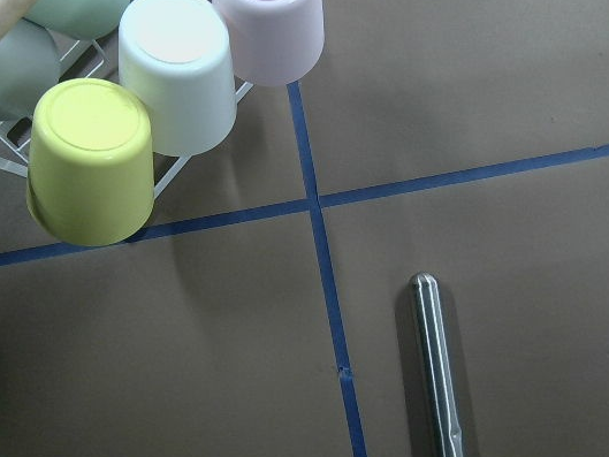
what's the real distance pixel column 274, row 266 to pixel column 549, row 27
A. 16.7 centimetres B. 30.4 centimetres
B
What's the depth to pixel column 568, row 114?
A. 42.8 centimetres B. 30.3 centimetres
A
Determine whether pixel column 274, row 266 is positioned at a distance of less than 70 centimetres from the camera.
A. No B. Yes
B
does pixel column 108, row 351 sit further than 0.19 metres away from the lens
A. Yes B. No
A
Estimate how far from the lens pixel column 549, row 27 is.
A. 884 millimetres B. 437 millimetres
B
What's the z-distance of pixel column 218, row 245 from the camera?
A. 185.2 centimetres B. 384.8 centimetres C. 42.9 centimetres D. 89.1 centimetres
C
